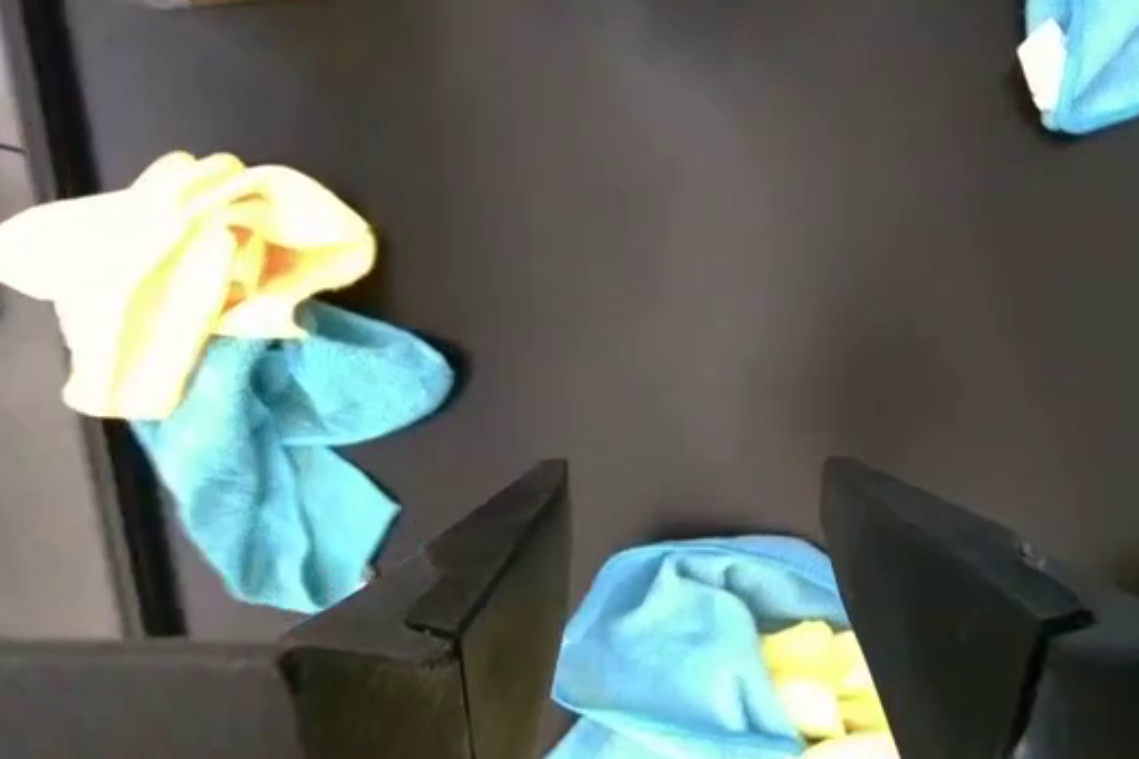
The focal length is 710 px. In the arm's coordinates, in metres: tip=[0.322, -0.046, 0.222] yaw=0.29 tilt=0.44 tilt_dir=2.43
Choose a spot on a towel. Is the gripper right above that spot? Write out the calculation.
Towel: at (1137, 44)
Spot straight below the gripper: (777, 430)
Error right in the image ~ 0.136 m
Error up in the image ~ 0.146 m
Image right, in the arm's axes = (cos(yaw), sin(yaw)) = (cos(0.29), sin(0.29)) = (0.958, 0.286)
Image up, in the arm's axes = (-sin(yaw), cos(yaw)) = (-0.286, 0.958)
Move = error right * image right + error up * image up = 0.136 * (0.958, 0.286) + 0.146 * (-0.286, 0.958) = (0.089, 0.179) m
Target = tip + move = (0.322, -0.046) + (0.089, 0.179) = (0.411, 0.133) m
Distance to move = sqrt(0.089**2 + 0.179**2) = 0.200 m
Lined up (within 0.02 m)? 0.200 >= 0.02, so no
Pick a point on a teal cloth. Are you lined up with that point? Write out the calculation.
Teal cloth: at (289, 515)
Spot straight below the gripper: (777, 430)
Error right in the image ~ -0.266 m
Error up in the image ~ -0.049 m
Image right, in the arm's axes = (cos(yaw), sin(yaw)) = (cos(0.29), sin(0.29)) = (0.958, 0.286)
Image up, in the arm's axes = (-sin(yaw), cos(yaw)) = (-0.286, 0.958)
Move = error right * image right + error up * image up = -0.266 * (0.958, 0.286) + (-0.049) * (-0.286, 0.958) = (-0.241, -0.123) m
Target = tip + move = (0.322, -0.046) + (-0.241, -0.123) = (0.081, -0.169) m
Distance to move = sqrt((-0.241)**2 + (-0.123)**2) = 0.271 m
Lined up (within 0.02 m)? 0.271 >= 0.02, so no
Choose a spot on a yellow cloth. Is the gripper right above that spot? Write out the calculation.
Yellow cloth: at (177, 260)
Spot straight below the gripper: (777, 430)
Error right in the image ~ -0.291 m
Error up in the image ~ 0.086 m
Image right, in the arm's axes = (cos(yaw), sin(yaw)) = (cos(0.29), sin(0.29)) = (0.958, 0.286)
Image up, in the arm's axes = (-sin(yaw), cos(yaw)) = (-0.286, 0.958)
Move = error right * image right + error up * image up = -0.291 * (0.958, 0.286) + 0.086 * (-0.286, 0.958) = (-0.303, -0.001) m
Target = tip + move = (0.322, -0.046) + (-0.303, -0.001) = (0.019, -0.047) m
Distance to move = sqrt((-0.303)**2 + (-0.001)**2) = 0.303 m
Lined up (within 0.02 m)? 0.303 >= 0.02, so no
